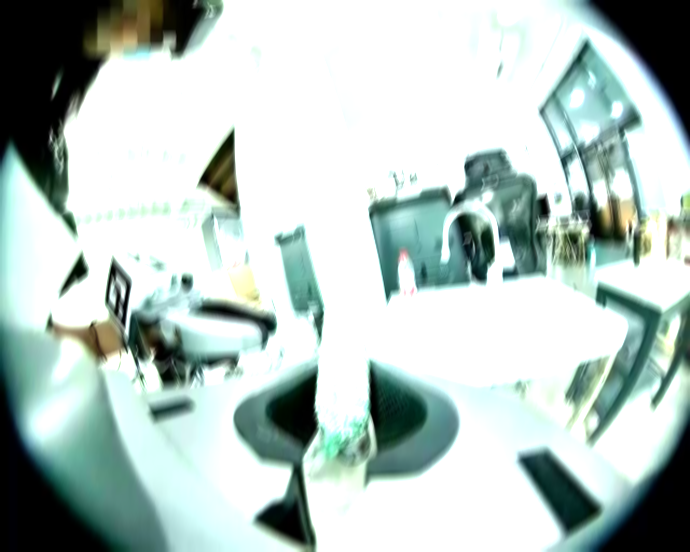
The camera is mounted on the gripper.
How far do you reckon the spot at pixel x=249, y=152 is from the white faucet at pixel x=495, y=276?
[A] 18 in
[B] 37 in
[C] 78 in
C
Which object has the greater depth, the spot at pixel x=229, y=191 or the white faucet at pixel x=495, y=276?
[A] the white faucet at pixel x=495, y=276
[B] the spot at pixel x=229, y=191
B
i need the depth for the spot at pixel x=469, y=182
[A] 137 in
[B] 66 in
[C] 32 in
C
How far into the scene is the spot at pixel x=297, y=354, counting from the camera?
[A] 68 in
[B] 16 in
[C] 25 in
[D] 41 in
C
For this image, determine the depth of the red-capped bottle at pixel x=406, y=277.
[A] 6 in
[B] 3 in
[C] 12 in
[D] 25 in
D
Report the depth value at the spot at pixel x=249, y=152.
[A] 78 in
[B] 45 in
B
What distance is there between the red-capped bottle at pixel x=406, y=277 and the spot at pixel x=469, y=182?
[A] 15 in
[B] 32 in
B
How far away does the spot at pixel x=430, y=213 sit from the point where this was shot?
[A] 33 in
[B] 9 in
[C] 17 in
A
